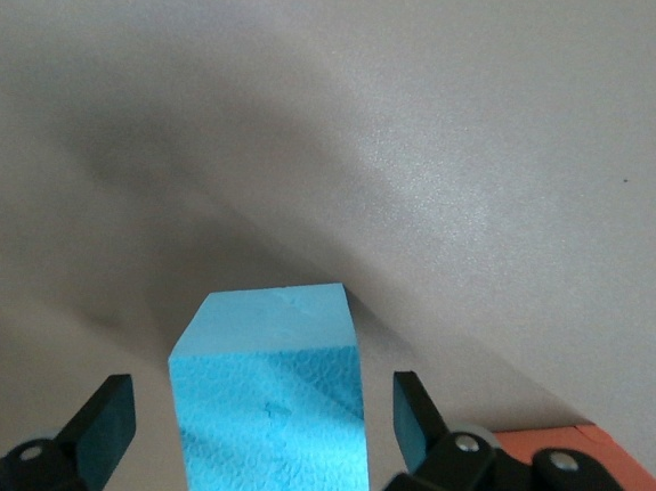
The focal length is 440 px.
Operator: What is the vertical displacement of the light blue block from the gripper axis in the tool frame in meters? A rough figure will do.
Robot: Around 0.02m up, I think.
